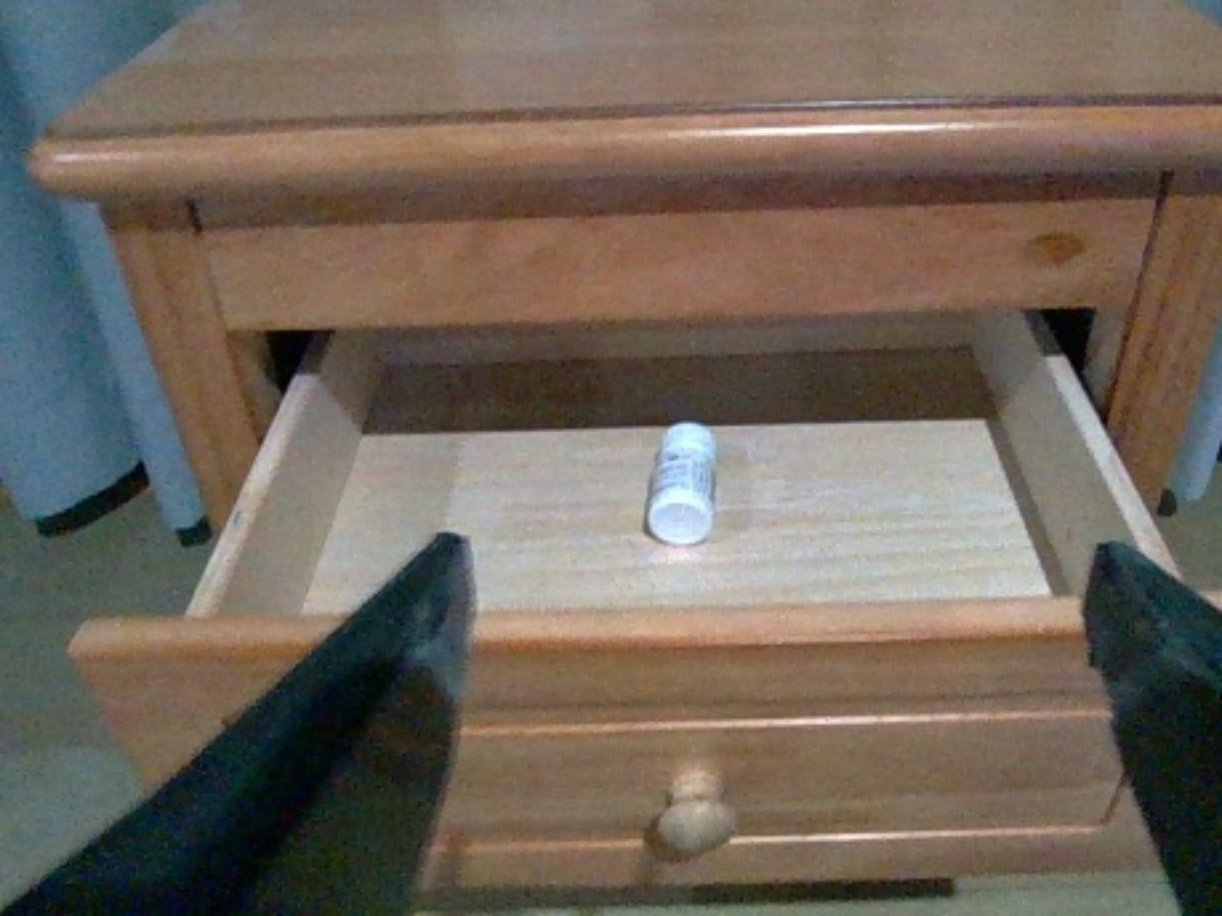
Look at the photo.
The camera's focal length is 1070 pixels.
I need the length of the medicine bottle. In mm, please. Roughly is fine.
62

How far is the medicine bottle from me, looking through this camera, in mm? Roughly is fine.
485

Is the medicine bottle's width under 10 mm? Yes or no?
No

